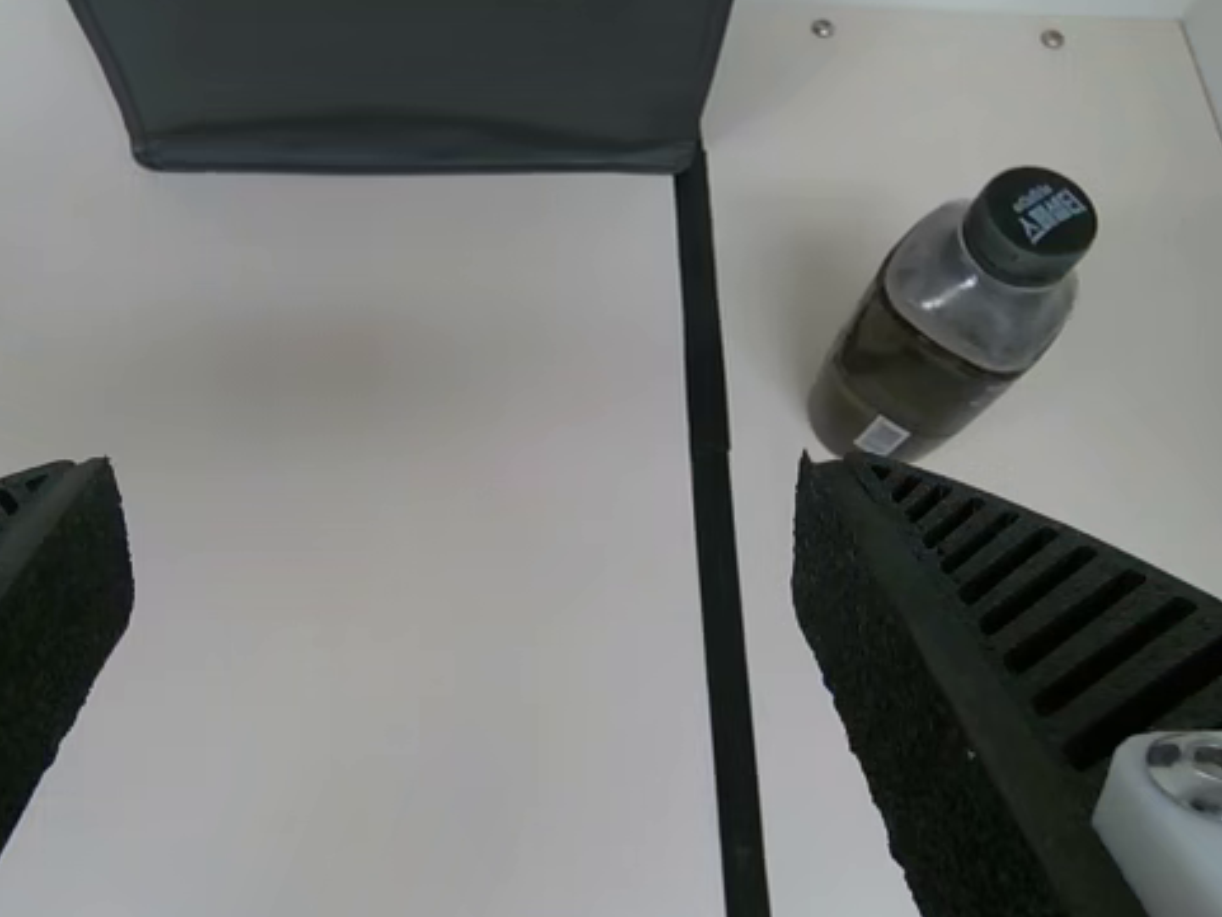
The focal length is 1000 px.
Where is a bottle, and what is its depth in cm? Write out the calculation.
Position in the image: (974, 293)
Opposite edges: (891, 255), (1015, 379)
Span in the image = sqrt((1015 - 891)^2 + (379 - 255)^2) = 175 px
Physical span: about 6.5 cm
Distance = focal length * physical span / span in the image = 1000 * 6.5 / 175 = 37.1 cm
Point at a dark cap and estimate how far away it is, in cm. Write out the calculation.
Position in the image: (1030, 224)
Opposite edges: (985, 271), (1073, 183)
Span in the image = sqrt((1073 - 985)^2 + (271 - 183)^2) = 124 px
Physical span: about 4.1 cm
Distance = focal length * physical span / span in the image = 1000 * 4.1 / 124 = 33.1 cm
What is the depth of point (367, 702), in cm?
41.5
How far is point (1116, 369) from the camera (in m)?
0.50
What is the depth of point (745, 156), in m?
0.55
